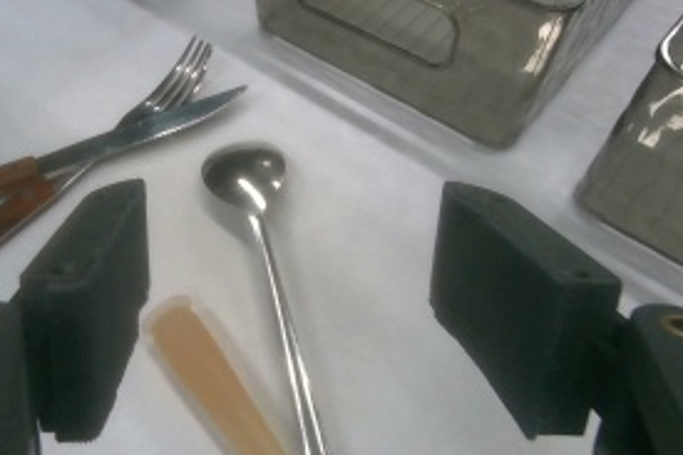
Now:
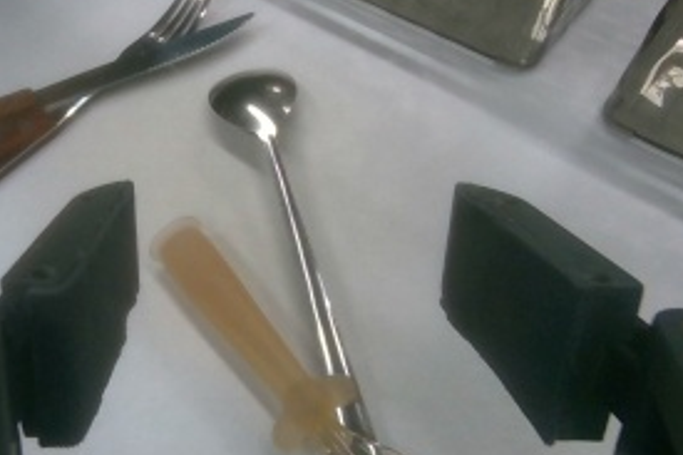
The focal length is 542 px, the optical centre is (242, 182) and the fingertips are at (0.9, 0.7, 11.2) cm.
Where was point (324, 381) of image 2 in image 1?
out of view
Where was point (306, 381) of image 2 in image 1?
out of view
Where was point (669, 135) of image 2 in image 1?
[634, 223]
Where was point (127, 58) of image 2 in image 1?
[125, 127]
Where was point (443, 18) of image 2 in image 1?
[425, 98]
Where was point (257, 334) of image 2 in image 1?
[239, 415]
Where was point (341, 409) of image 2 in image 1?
out of view
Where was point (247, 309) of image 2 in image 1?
[231, 390]
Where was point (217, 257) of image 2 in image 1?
[206, 335]
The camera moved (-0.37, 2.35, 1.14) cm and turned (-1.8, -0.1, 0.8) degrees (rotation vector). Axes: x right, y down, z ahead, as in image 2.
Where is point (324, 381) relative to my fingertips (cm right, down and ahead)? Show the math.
In image 1: out of view, so can't triangulate
Depth ≈ 15.6 cm
Right of the camera = (x - centre x) · depth / focal length = (324 - 242) · 15.6 / 542 = 2.4 cm
Down from the camera = (y - centre y) · depth / focal length = (381 - 182) · 15.6 / 542 = 5.7 cm
From the fingertips = (right, down, depth) - fingertips = (2.4, 5.7, 15.6) - (0.9, 0.7, 11.2) = (1.5, 5.0, 4.4) cm
Is that point where the fingertips would close? no
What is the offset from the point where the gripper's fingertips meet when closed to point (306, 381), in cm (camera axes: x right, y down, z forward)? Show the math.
In image 1: out of view, so can't triangulate
Depth ≈ 15.6 cm
Right of the camera = (x - centre x) · depth / focal length = (306 - 242) · 15.6 / 542 = 1.8 cm
Down from the camera = (y - centre y) · depth / focal length = (381 - 182) · 15.6 / 542 = 5.7 cm
From the fingertips = (right, down, depth) - fingertips = (1.8, 5.7, 15.6) - (0.9, 0.7, 11.2) = (0.9, 5.0, 4.4) cm
Is that point where the fingertips would close? no
